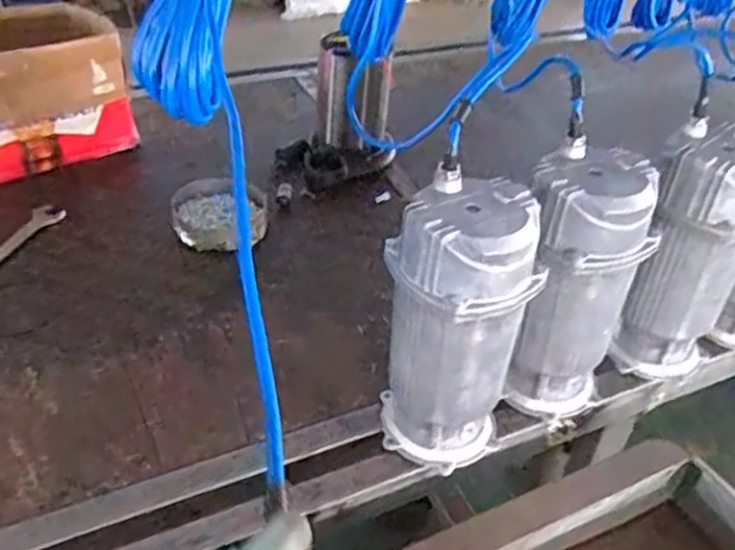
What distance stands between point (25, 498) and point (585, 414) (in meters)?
0.64

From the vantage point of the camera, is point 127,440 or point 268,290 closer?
point 127,440

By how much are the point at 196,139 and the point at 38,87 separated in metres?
0.28

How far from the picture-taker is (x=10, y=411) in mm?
789

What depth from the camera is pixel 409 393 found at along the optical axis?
0.72m

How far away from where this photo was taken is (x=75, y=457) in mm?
758

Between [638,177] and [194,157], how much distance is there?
0.86 metres

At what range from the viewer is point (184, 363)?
88.4 cm

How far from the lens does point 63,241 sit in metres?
1.06

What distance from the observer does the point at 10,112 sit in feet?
3.70

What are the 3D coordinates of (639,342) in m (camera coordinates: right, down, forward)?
(0.340, 0.085, 0.886)

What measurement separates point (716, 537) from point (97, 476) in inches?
26.54

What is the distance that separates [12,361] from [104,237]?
27.9 centimetres

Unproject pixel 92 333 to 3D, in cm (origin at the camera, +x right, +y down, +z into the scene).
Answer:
(-34.9, 7.4, 90.0)

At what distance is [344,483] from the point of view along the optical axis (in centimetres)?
75.0

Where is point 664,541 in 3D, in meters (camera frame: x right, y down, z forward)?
(0.336, 0.302, 0.802)

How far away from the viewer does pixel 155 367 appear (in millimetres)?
869

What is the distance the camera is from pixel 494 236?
0.60 meters

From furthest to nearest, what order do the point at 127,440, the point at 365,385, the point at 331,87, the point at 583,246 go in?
the point at 331,87 → the point at 365,385 → the point at 127,440 → the point at 583,246

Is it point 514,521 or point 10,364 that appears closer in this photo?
point 514,521

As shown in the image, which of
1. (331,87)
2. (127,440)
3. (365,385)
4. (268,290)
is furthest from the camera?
(331,87)

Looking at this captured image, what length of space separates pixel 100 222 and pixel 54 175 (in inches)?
7.99

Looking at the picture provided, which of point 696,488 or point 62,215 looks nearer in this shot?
point 696,488
